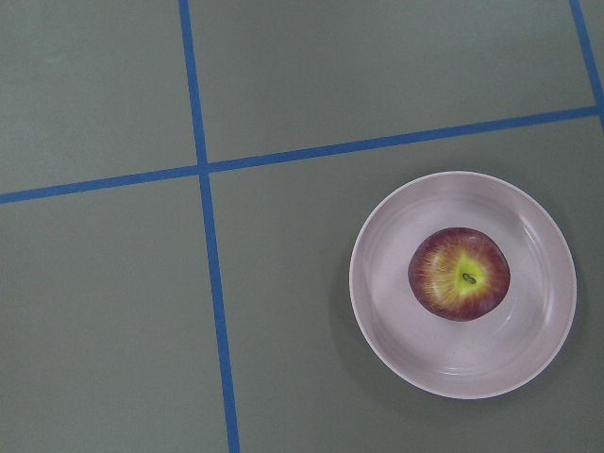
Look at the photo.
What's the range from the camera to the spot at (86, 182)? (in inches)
17.3 inches
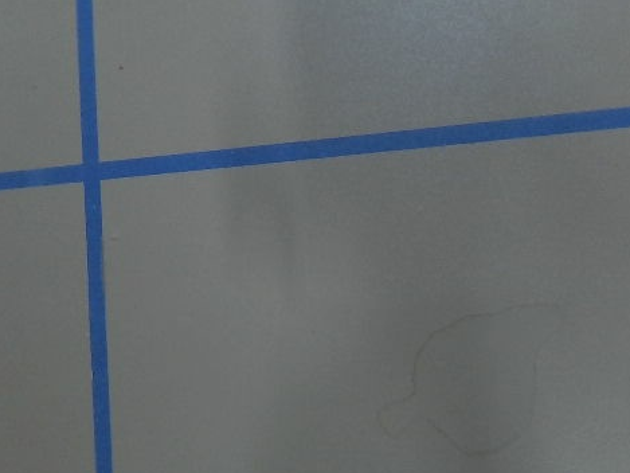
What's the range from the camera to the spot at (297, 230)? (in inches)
13.0 inches
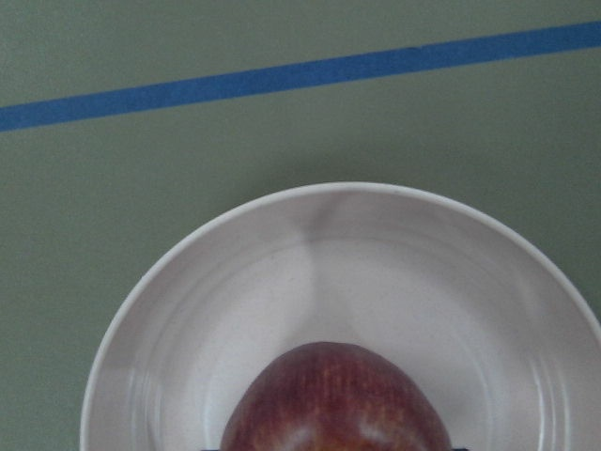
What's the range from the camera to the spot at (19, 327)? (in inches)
7.3 inches
